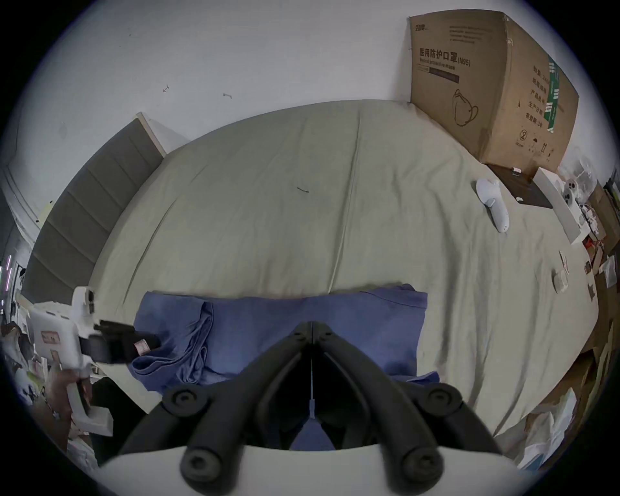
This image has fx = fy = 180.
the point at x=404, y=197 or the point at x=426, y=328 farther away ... the point at x=404, y=197
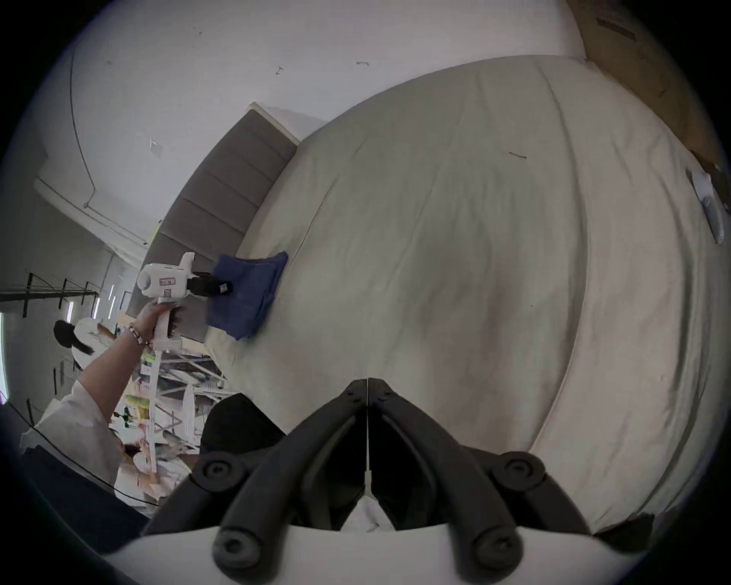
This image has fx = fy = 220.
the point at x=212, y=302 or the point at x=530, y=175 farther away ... the point at x=212, y=302
